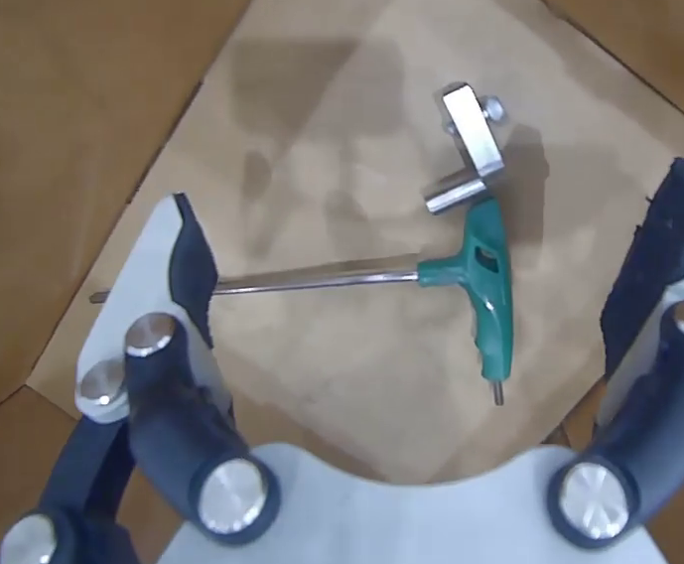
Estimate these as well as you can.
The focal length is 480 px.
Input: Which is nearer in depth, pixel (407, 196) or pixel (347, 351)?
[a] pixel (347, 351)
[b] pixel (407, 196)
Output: b
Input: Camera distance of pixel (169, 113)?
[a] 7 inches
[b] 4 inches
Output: a
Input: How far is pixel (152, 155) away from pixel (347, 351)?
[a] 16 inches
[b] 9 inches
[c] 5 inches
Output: c
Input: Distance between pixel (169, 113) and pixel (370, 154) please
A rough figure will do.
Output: 3 inches.
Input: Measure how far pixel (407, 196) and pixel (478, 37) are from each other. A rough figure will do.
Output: 3 inches.
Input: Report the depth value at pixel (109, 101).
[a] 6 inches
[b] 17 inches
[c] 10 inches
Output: a
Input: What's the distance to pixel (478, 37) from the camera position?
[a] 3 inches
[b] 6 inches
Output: b
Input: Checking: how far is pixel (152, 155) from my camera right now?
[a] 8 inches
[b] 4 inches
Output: a
